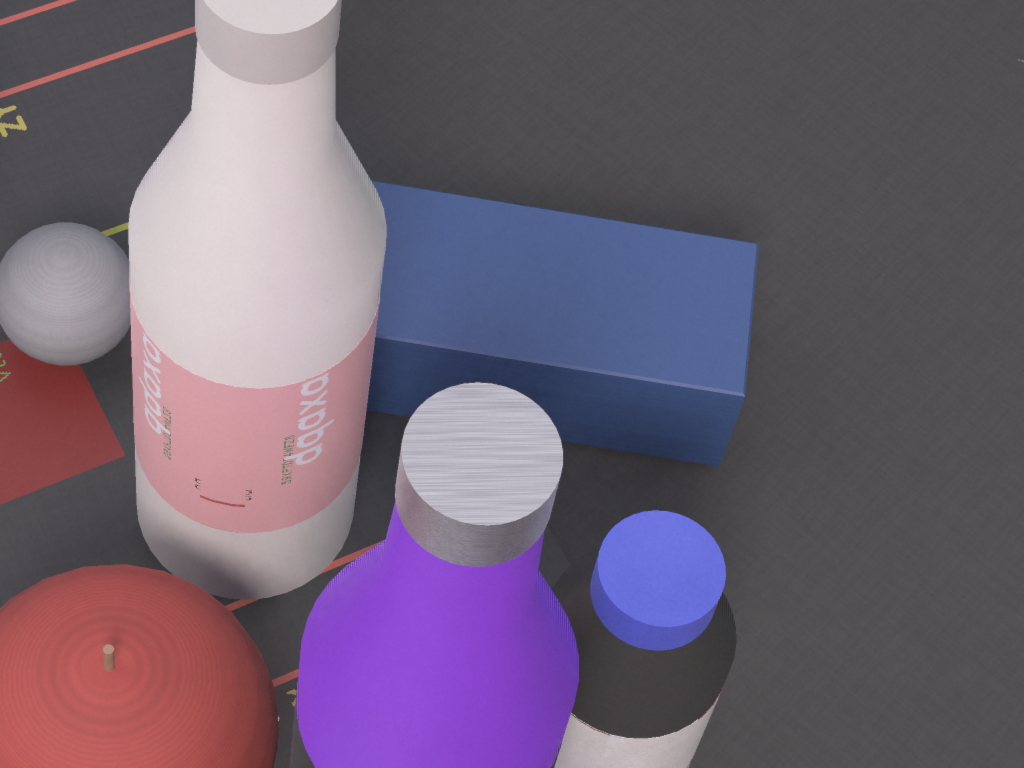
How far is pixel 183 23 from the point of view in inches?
32.43

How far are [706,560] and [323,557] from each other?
142mm

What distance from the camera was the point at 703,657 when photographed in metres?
0.635

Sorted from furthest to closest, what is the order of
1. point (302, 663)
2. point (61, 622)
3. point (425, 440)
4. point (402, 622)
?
point (61, 622) > point (302, 663) > point (402, 622) > point (425, 440)

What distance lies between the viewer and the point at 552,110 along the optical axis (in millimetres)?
825

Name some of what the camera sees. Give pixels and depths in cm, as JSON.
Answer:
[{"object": "block", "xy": [566, 320], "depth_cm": 73.5}]

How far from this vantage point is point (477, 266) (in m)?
0.741

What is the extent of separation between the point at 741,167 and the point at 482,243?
0.113m

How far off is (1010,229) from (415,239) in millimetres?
196

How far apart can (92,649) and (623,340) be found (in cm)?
18.0

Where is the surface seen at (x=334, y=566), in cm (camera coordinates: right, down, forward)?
(-4.9, 5.0, 73.6)

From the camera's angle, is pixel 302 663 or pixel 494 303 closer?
pixel 302 663

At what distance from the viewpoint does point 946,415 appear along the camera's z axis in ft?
2.576

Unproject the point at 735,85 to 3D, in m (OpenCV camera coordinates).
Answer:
(0.070, -0.093, 0.838)

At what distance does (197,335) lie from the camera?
61.4 cm

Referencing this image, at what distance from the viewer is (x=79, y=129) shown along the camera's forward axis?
0.800m

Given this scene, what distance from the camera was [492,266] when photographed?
741mm

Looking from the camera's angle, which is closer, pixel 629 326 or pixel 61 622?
pixel 61 622
